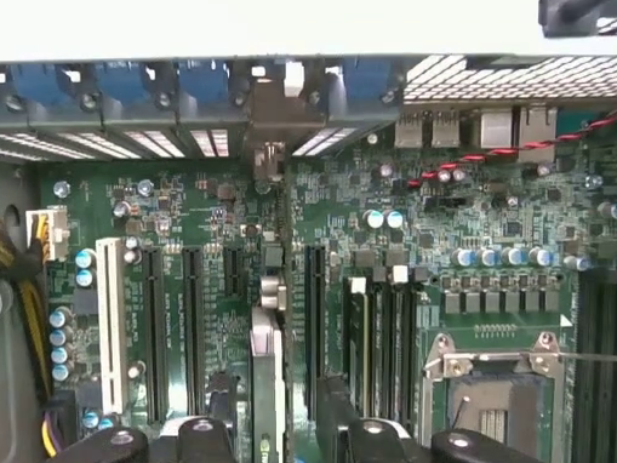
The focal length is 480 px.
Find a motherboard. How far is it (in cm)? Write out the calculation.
Location: (421, 267)
Edges: (52, 358), (578, 288)
Size in pixels = √((578 − 52)² + (358 − 288)²) = 531 px
Physical size ≈ 27.3 cm
Depth = focal length × physical size ÷ size in pixels = 480 × 27.3 ÷ 531 = 24.7 cm
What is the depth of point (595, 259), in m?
0.24
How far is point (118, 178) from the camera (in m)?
0.24
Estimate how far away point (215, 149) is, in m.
0.20
